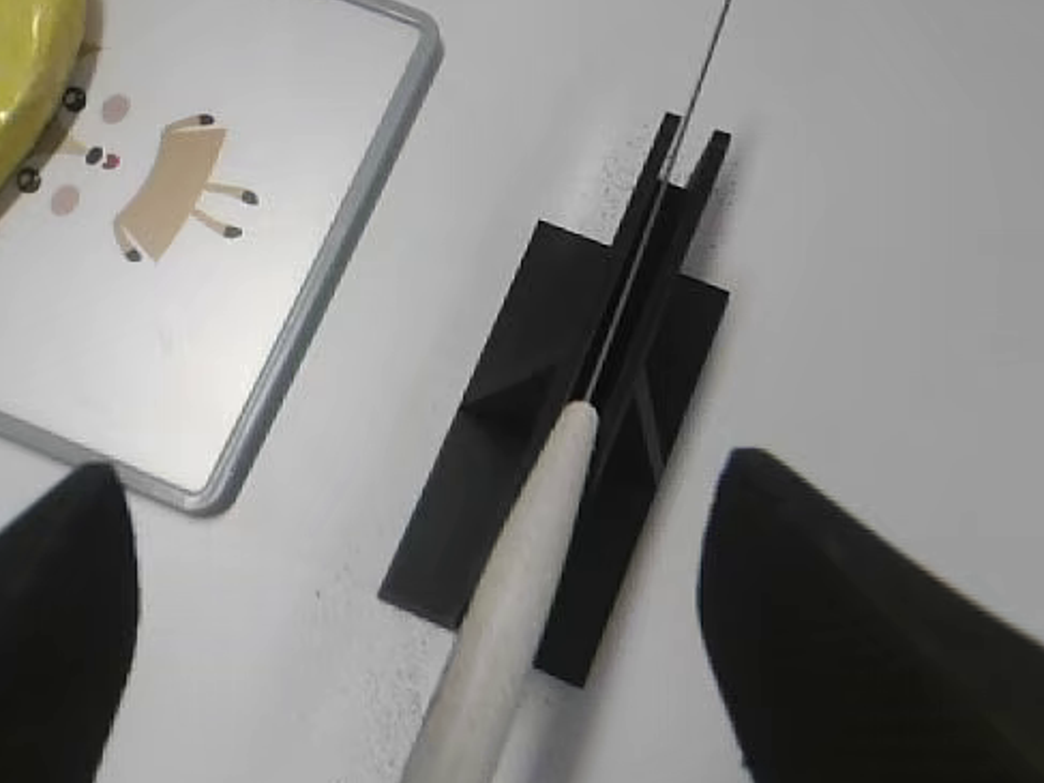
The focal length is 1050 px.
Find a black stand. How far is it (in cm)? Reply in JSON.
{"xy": [639, 430], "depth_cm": 31.4}
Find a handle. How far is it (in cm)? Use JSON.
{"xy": [444, 781], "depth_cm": 22.4}
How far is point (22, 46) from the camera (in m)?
0.398
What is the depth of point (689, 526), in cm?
38.1
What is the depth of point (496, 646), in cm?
23.4
